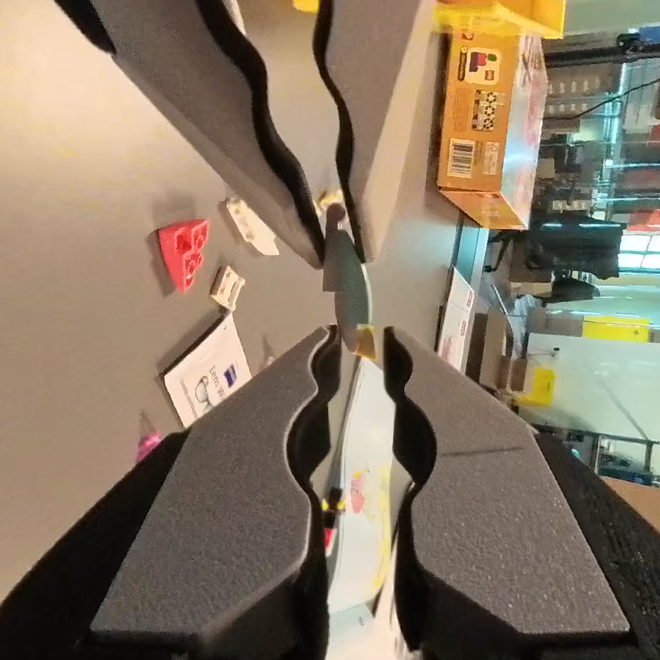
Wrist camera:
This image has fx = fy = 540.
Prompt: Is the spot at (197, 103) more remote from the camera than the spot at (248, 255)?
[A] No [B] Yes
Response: A

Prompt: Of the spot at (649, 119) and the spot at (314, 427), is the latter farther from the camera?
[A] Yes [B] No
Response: B

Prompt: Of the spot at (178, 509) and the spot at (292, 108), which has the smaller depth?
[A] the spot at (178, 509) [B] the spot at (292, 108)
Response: A

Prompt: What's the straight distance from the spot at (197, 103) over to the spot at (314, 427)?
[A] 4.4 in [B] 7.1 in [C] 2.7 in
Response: C

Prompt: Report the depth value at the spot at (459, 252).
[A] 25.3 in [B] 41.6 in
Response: A

